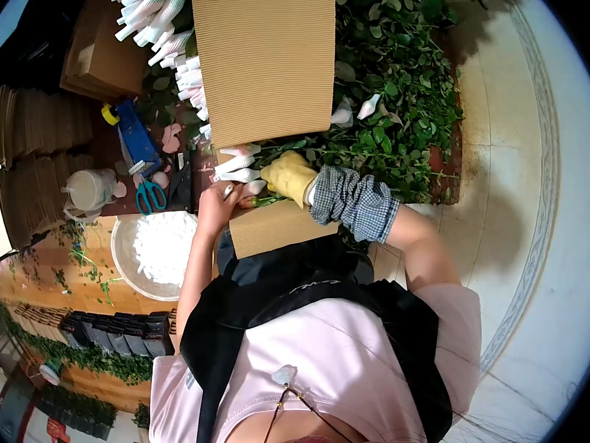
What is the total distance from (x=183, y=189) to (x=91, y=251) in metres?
1.451

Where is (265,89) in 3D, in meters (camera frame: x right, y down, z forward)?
(-0.041, -0.204, 0.308)

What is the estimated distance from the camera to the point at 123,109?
1.265 ft

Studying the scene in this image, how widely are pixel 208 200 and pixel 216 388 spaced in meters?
0.329

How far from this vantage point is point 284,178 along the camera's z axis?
416mm

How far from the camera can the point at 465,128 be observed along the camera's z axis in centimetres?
75.6

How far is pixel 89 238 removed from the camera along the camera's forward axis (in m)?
1.152

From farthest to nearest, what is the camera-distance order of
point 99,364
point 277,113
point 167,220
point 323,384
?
1. point 99,364
2. point 167,220
3. point 277,113
4. point 323,384

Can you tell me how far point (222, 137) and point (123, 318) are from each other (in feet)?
5.982

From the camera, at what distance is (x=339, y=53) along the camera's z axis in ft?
1.145

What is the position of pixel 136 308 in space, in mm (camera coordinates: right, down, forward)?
(-1265, 720, 1403)

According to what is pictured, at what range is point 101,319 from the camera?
3.874 feet

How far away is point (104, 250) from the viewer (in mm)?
1224

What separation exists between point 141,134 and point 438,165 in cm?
98.8

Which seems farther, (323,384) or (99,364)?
(99,364)

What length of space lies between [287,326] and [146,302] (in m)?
1.731

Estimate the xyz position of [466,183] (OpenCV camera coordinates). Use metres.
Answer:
(0.787, -0.168, 0.801)

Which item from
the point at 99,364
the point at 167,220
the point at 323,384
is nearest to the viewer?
the point at 323,384

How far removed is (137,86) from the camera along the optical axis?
0.386 metres

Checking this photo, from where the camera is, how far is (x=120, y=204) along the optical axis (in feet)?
1.547

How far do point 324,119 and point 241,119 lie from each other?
0.488ft

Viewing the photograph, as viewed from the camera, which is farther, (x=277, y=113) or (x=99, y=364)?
(x=99, y=364)

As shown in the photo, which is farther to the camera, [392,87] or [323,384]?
[392,87]
